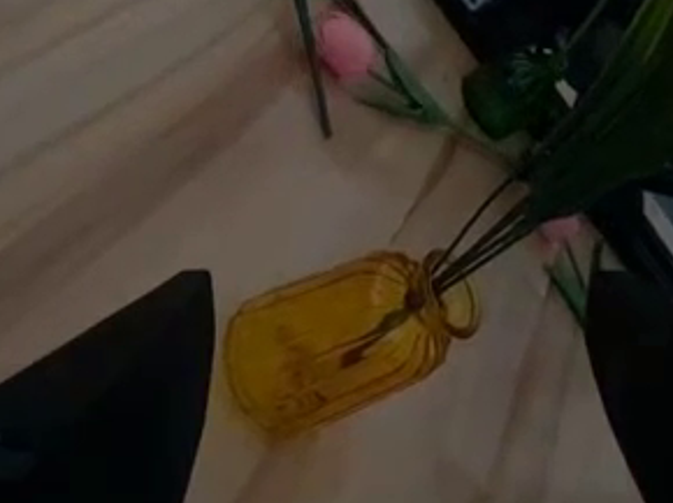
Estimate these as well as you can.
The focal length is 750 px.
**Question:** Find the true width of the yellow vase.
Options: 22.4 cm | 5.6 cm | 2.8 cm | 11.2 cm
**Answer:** 5.6 cm

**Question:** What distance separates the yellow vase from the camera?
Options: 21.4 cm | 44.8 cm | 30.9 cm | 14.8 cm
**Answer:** 30.9 cm

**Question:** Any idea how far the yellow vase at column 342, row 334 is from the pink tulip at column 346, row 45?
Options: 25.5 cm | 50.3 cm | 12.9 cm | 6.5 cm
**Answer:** 25.5 cm

